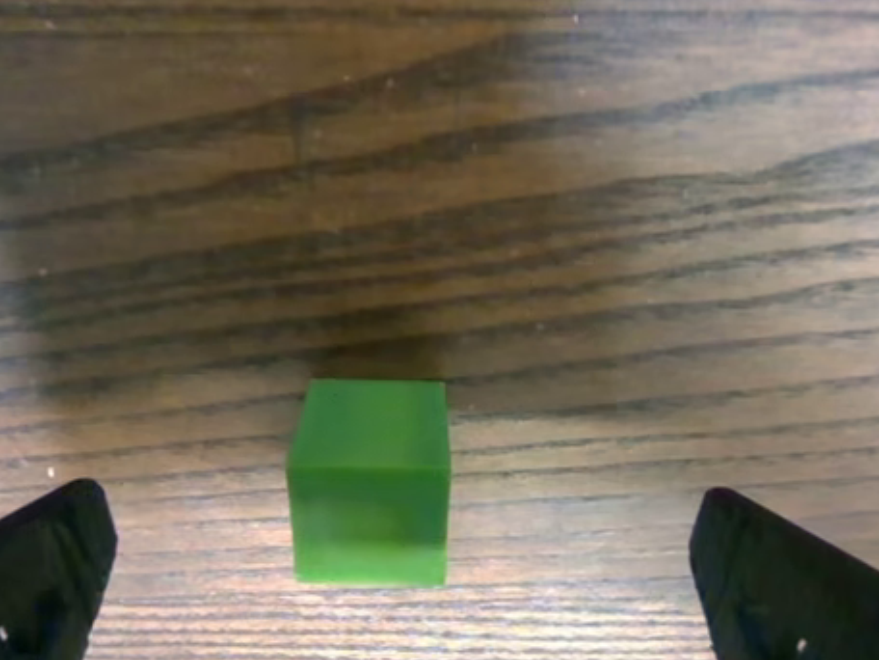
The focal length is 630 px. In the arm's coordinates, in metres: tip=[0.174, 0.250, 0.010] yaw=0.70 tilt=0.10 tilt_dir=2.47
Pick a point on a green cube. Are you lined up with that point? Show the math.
Green cube: pixel (369, 469)
Going straight down, the gripper lands at: (400, 519)
Gap right in the picture ≈ -0.005 m
Gap up in the picture ≈ 0.010 m
Picture right, in the arm's axes = (cos(yaw), sin(yaw)) = (cos(0.70), sin(0.70)) = (0.765, 0.644)
Picture up, in the arm's axes = (-sin(yaw), cos(yaw)) = (-0.644, 0.765)
Move = gap right × picture right + gap up × picture up = -0.005 × (0.765, 0.644) + 0.010 × (-0.644, 0.765) = (-0.010, 0.004) m
New position = tip + move = (0.174, 0.250) + (-0.010, 0.004) = (0.164, 0.254) m
Distance to move = √((-0.010)² + 0.004²) = 0.011 m
Lined up (within 0.02 m)? 0.011 < 0.02, so yes
